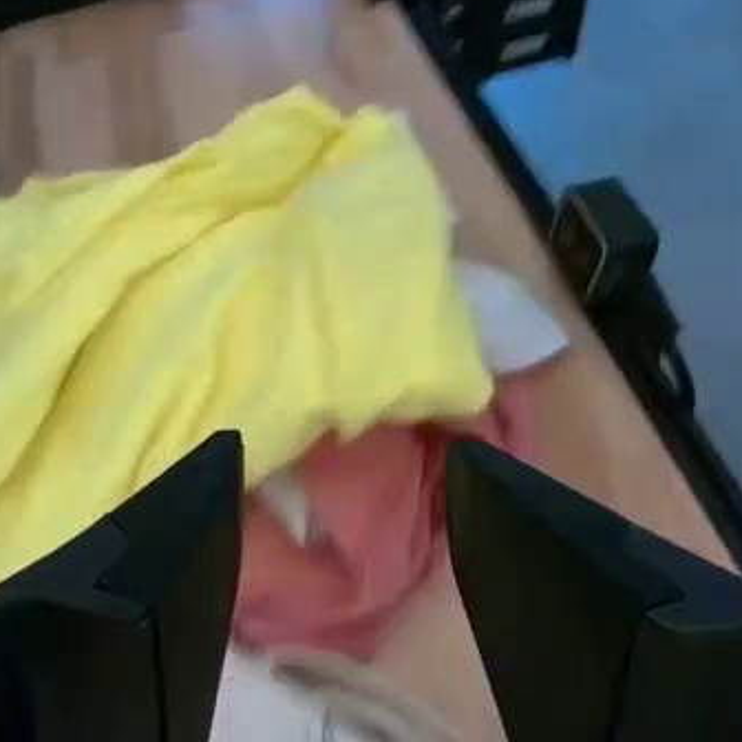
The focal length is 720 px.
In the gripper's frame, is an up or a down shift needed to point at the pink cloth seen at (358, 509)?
down
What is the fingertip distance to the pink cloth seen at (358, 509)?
approximately 188 millimeters
